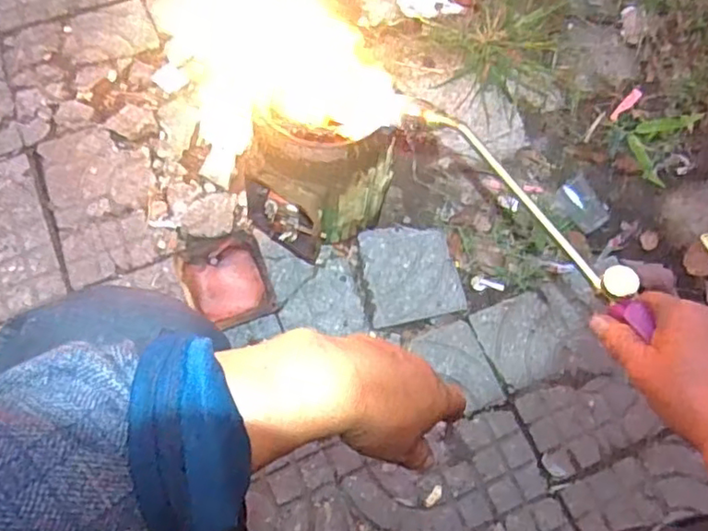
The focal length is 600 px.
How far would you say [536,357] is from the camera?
84.5 cm

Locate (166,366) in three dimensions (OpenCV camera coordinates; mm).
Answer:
(-94, 50, 302)

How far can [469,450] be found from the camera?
0.790 meters

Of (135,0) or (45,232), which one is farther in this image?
(135,0)

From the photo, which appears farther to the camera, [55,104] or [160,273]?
[55,104]

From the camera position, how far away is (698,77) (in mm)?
1022

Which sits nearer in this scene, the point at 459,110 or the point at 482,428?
the point at 482,428

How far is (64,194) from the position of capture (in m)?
0.885

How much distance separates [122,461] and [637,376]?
13.35 inches

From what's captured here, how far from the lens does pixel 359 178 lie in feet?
2.452

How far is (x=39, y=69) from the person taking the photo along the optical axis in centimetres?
98.1

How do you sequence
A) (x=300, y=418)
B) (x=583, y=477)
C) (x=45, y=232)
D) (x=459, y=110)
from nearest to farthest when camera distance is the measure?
(x=300, y=418) → (x=583, y=477) → (x=45, y=232) → (x=459, y=110)

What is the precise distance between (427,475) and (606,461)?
0.241 metres

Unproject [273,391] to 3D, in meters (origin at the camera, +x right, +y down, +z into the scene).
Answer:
(-0.043, 0.068, 0.325)

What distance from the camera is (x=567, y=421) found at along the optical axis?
0.816 metres

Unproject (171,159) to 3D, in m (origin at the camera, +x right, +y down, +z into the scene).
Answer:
(-0.278, -0.160, 0.918)

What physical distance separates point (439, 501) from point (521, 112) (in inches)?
24.11

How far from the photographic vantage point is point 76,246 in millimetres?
860

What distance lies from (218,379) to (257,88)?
76.5cm

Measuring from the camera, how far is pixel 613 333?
17.83 inches

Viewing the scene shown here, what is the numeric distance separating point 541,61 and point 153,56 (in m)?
0.643

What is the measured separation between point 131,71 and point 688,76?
932 mm

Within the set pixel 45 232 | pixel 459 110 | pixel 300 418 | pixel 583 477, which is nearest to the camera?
pixel 300 418
